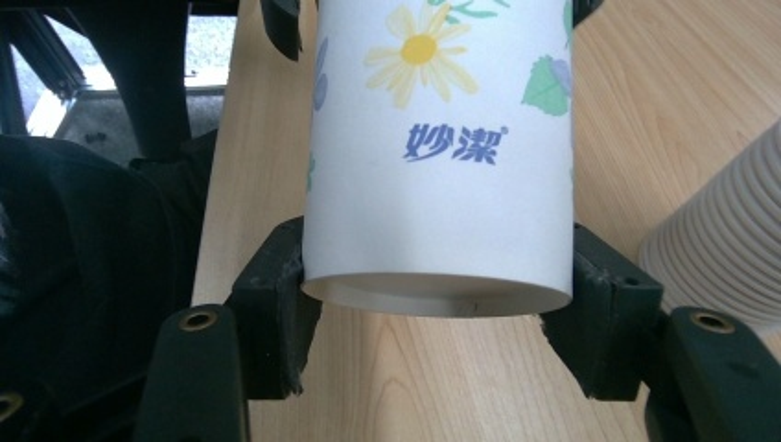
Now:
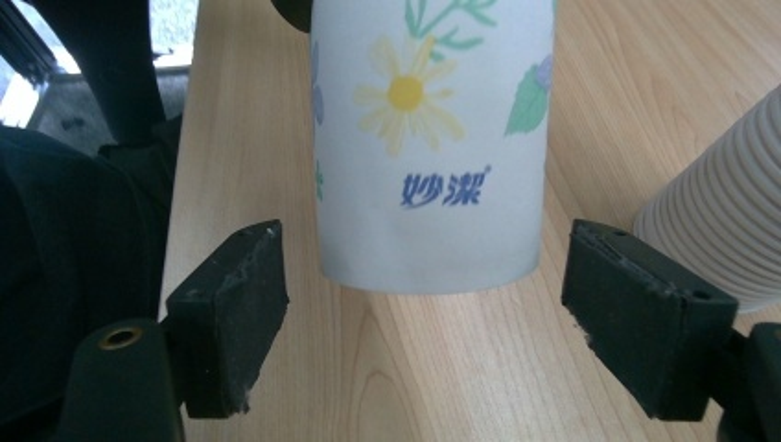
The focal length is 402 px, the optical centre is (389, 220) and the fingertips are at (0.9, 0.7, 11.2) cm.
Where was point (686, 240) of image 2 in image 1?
[689, 267]
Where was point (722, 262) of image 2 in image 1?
[725, 289]
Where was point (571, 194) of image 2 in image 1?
[580, 221]
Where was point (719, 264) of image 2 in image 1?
[722, 291]
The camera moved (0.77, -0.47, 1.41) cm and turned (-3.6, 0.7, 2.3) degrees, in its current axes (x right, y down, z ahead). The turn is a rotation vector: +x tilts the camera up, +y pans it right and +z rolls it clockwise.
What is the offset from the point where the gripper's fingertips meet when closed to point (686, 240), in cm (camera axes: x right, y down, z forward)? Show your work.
Same point in image 1: (689, 267)
Lens distortion: small
Without the rotation = (689, 267) rotated by (3.6, -0.7, -2.3) degrees = (681, 229)
Shift in y = 229 - 240 = -11 px
Pixels from centre = 229 - 220 = 9 px
Depth = (focal length * move down - pixels from centre * move ahead) / shift = (402 * (-0.47) - 9 * 1.41) / (-11) = (-188.94 - 12.69) / (-11) = -201.63 / (-11) = 18.3 cm
Right of the camera = (x - centre x) * depth / focal length = (686 - 389) * 18.3 / 402 = 13.5 cm
Down from the camera = (y - centre y) * depth / focal length = (240 - 220) * 18.3 / 402 = 0.9 cm
From the fingertips = (right, down, depth) - fingertips = (13.5, 0.9, 18.3) - (0.9, 0.7, 11.2) = (12.6, 0.2, 7.1) cm
Between the fingers? no
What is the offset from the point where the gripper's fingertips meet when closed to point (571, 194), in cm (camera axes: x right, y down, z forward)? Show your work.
Same point in image 1: (580, 221)
Lens distortion: small
Without the rotation = (580, 221) rotated by (3.6, -0.7, -2.3) degrees = (574, 188)
Shift in y = 188 - 194 = -6 px, too small to triangulate
Depth by eye ≈ 23.7 cm
Right of the camera = (x - centre x) * depth / focal length = (571 - 389) * 23.7 / 402 = 10.7 cm
Down from the camera = (y - centre y) * depth / focal length = (194 - 220) * 23.7 / 402 = -1.5 cm
From the fingertips = (right, down, depth) - fingertips = (10.7, -1.5, 23.7) - (0.9, 0.7, 11.2) = (9.8, -2.2, 12.5) cm
Between the fingers? no
